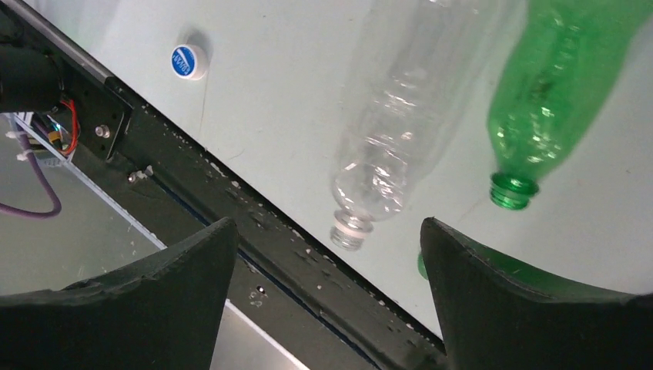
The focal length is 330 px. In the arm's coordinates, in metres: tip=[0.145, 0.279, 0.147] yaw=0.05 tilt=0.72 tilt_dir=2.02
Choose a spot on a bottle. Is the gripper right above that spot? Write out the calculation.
Bottle: pixel (560, 72)
Going straight down, the gripper lands at: (383, 169)
Error right in the picture ≈ 0.108 m
Error up in the picture ≈ 0.070 m
Picture right, in the arm's axes = (cos(yaw), sin(yaw)) = (cos(0.05), sin(0.05)) = (0.999, 0.050)
Picture up, in the arm's axes = (-sin(yaw), cos(yaw)) = (-0.050, 0.999)
Move = error right · picture right + error up · picture up = 0.108 · (0.999, 0.050) + 0.070 · (-0.050, 0.999) = (0.104, 0.075) m
Target = tip + move = (0.145, 0.279) + (0.104, 0.075) = (0.249, 0.354) m
Distance to move = √(0.104² + 0.075²) = 0.128 m
Lined up (within 0.02 m)? 0.128 ≥ 0.02, so no
